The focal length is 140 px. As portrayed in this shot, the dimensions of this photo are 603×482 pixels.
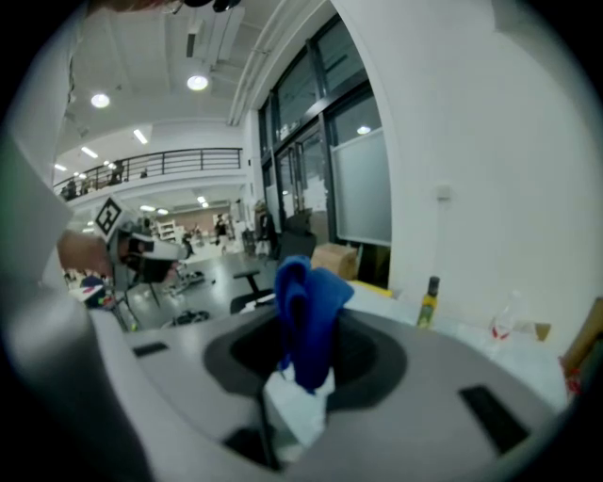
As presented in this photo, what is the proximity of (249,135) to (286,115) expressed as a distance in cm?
173.2

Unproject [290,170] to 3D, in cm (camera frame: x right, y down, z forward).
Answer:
(-27.6, -123.5, 253.1)

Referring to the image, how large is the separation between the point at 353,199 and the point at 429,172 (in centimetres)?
99.1

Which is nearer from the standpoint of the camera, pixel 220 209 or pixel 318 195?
pixel 318 195

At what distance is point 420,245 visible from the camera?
33.32 inches

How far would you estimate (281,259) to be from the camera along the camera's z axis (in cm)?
126.4

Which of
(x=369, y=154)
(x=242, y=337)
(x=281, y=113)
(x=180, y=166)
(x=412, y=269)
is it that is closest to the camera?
(x=242, y=337)

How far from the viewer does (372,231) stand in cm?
153.9

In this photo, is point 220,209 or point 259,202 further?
point 220,209

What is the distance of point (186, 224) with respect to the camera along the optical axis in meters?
4.651

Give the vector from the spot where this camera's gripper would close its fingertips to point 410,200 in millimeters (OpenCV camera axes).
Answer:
(753, -312, 756)

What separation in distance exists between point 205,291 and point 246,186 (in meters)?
3.469

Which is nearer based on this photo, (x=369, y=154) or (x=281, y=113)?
(x=369, y=154)

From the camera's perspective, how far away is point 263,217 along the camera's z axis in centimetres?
293.1

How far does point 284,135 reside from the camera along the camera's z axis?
2411 mm

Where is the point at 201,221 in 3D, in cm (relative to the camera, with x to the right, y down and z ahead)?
(-416.2, -58.9, 493.4)

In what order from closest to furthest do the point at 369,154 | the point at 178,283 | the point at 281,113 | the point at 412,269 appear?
the point at 412,269 → the point at 369,154 → the point at 178,283 → the point at 281,113

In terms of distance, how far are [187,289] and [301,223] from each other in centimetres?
263.0

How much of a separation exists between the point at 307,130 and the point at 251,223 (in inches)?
119.80

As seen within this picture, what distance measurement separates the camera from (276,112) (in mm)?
2850

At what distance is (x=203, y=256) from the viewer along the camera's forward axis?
4323 millimetres

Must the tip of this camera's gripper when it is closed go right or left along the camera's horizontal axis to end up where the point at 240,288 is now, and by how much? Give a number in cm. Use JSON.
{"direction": "left", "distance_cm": 108.8}

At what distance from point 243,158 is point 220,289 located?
423.0cm

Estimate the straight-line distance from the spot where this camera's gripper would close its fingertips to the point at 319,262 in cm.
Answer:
148.7

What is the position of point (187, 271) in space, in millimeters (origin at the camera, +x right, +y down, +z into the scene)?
(-3018, 900, 2962)

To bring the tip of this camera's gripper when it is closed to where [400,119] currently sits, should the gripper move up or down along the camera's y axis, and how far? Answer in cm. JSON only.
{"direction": "up", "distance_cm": 91.6}

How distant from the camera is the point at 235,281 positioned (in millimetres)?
2465
